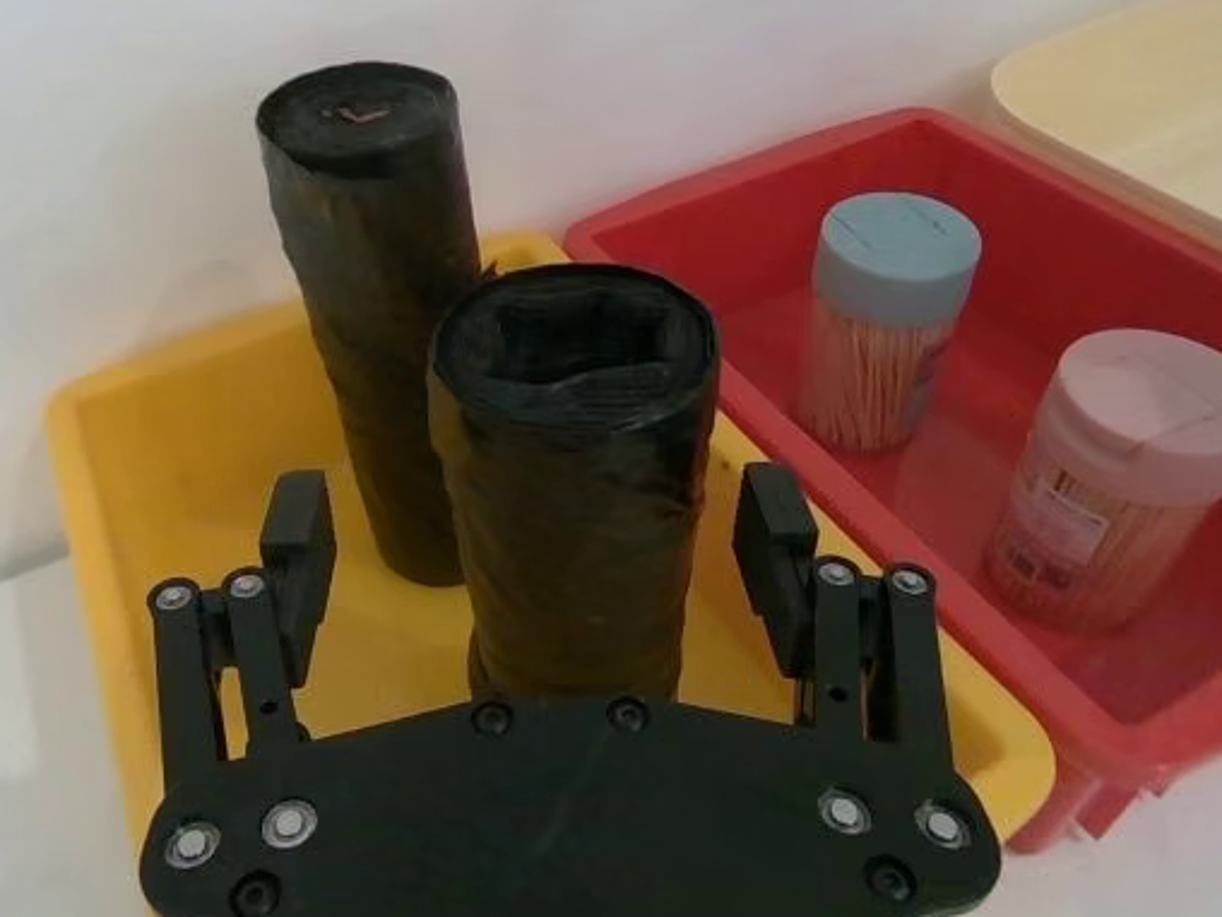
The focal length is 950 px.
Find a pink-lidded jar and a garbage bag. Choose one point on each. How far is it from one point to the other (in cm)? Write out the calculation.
Pink-lidded jar: pixel (1136, 475), depth ≈ 24.4 cm
Garbage bag: pixel (571, 489), depth ≈ 15.1 cm
Offset in the image plane ≈ 15.4 cm
Depth offset = 24.4 - 15.1 = 9.3 cm
Total distance = √(offset in the image plane² + depth offset²) = √(15.4² + 9.3²) = 18.0 cm
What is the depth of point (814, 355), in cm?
34.3
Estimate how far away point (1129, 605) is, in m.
0.280
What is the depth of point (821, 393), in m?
0.349
